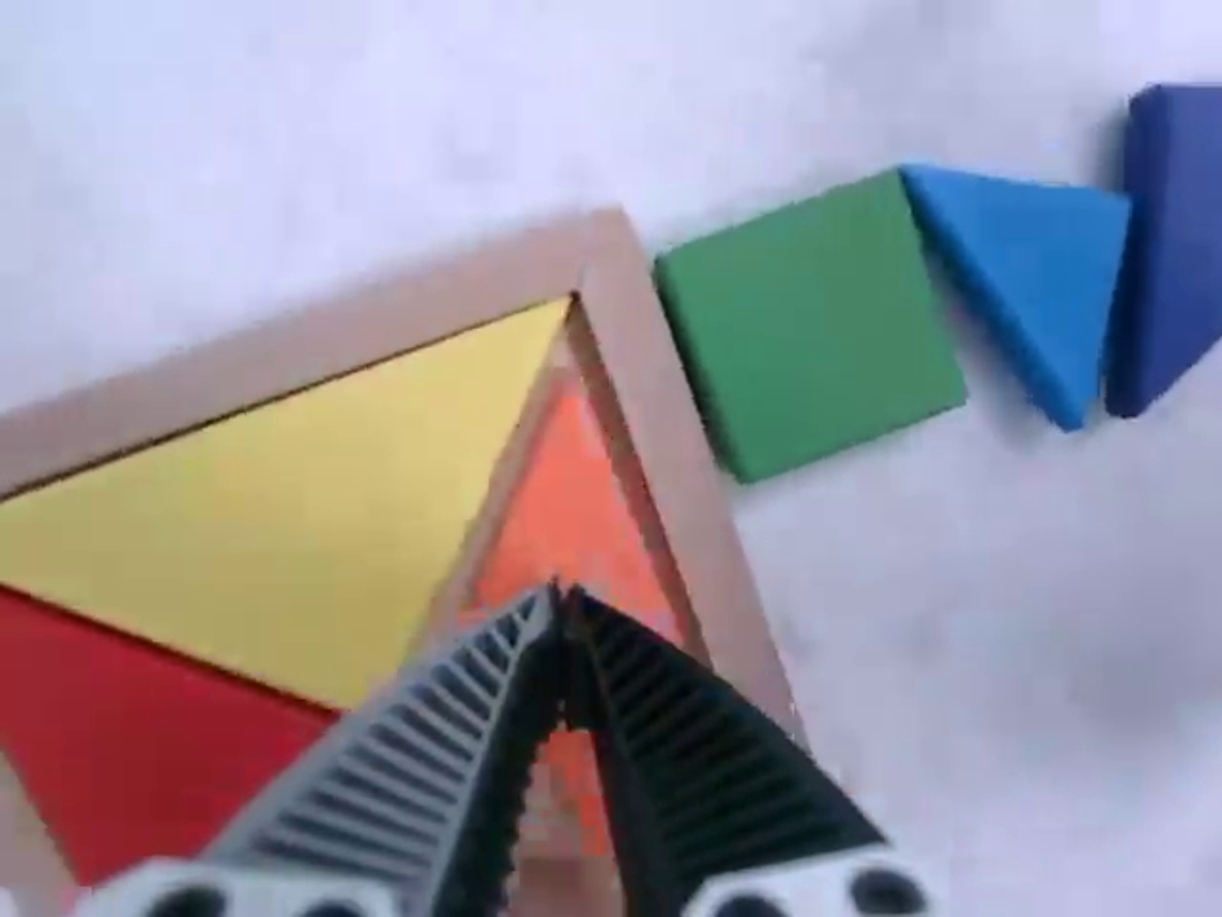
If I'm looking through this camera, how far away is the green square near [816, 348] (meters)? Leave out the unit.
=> 0.116
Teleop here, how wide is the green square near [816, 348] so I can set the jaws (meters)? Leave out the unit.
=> 0.034
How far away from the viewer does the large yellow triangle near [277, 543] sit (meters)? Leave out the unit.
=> 0.117
